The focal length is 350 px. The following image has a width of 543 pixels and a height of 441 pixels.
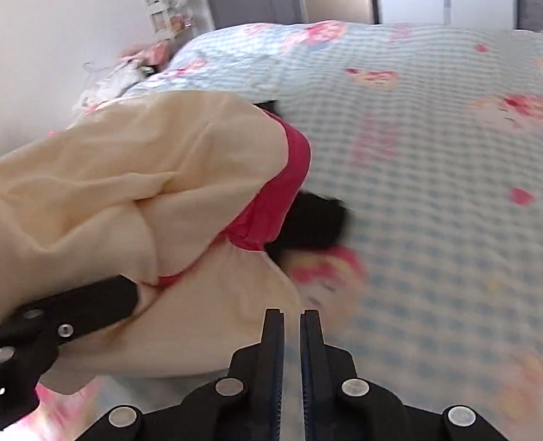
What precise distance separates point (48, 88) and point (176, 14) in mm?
1224

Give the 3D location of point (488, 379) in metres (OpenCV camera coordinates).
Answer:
(0.192, 0.140, 0.238)

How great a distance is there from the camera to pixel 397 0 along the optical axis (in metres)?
1.626

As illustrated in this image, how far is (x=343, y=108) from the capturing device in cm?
66.4

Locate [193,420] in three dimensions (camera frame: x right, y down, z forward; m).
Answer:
(-0.017, 0.041, 0.062)

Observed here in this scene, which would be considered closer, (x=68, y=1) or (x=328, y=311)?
(x=328, y=311)

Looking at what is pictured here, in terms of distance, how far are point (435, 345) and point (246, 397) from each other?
0.887 feet

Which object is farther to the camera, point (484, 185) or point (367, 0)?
point (367, 0)

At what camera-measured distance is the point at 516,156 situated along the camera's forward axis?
46.1cm

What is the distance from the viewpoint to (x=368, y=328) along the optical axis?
0.312m

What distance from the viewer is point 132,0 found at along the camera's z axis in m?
2.128

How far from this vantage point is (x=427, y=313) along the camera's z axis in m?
0.308

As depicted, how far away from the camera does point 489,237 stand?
1.175 feet

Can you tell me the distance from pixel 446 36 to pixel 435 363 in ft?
3.135

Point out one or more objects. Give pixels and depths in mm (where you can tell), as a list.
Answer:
- bed [486, 181]: 432 mm
- cream garment [122, 181]

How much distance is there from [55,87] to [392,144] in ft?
7.240

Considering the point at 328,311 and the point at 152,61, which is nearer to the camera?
the point at 328,311

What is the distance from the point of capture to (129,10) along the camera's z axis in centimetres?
213.3
